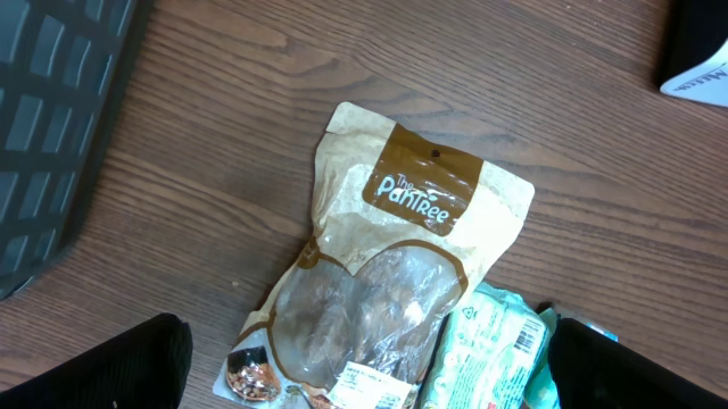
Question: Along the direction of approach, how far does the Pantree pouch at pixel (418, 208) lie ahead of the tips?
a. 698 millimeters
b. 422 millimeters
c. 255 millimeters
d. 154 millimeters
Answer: d

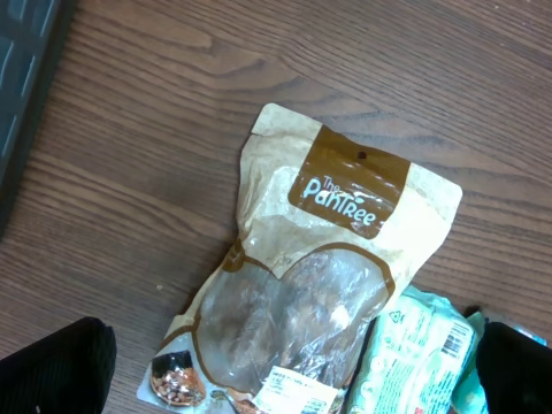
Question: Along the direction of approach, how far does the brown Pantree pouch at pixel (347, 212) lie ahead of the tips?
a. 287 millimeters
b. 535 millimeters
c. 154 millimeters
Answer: c

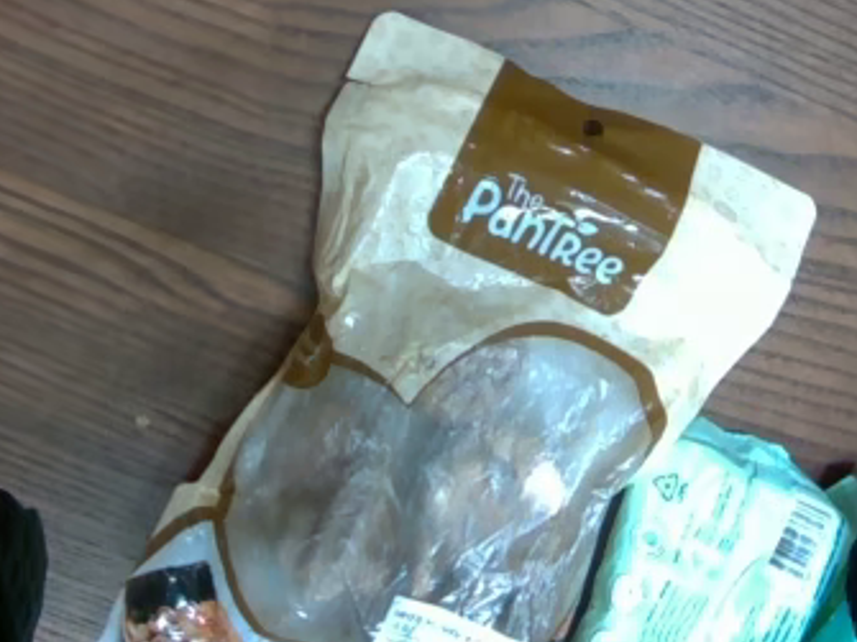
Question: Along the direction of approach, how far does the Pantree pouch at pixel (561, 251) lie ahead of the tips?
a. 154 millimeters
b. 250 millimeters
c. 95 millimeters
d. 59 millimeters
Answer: a

